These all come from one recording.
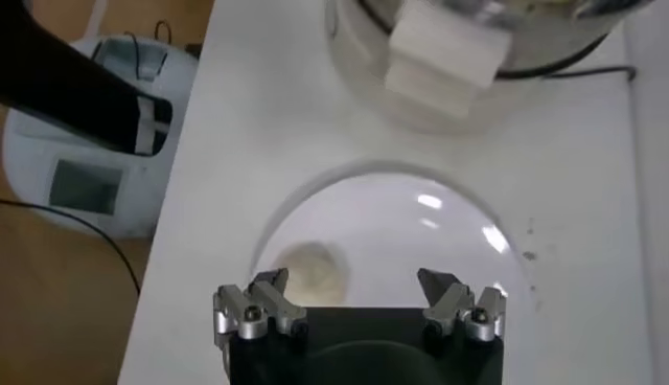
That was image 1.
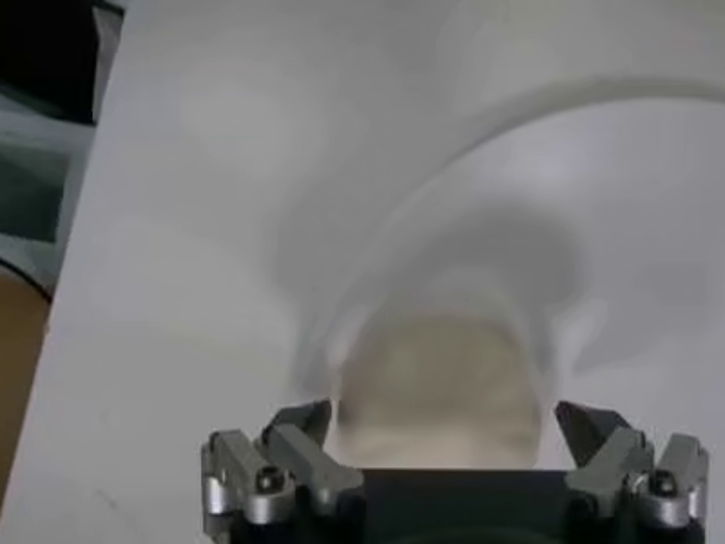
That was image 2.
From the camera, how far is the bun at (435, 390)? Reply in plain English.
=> Roughly 26.1cm.
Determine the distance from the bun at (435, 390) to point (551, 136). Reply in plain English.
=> Approximately 12.1cm.
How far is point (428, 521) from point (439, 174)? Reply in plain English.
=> They're about 14.6cm apart.
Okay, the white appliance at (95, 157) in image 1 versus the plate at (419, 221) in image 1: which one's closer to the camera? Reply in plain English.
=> The plate, I think.
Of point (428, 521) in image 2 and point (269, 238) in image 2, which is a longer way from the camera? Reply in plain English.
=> I'd go with point (269, 238) in image 2.
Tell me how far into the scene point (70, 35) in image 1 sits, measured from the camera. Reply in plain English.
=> Depth: 121.4cm.
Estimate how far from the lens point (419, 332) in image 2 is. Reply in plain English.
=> Roughly 26.1cm.
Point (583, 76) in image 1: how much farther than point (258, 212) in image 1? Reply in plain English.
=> Point (583, 76) in image 1 is 8.4cm farther back.
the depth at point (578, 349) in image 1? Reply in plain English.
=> Roughly 39.8cm.
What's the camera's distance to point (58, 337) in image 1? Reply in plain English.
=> Estimated at 100.4cm.
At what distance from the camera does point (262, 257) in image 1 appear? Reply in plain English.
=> Its depth is about 37.5cm.
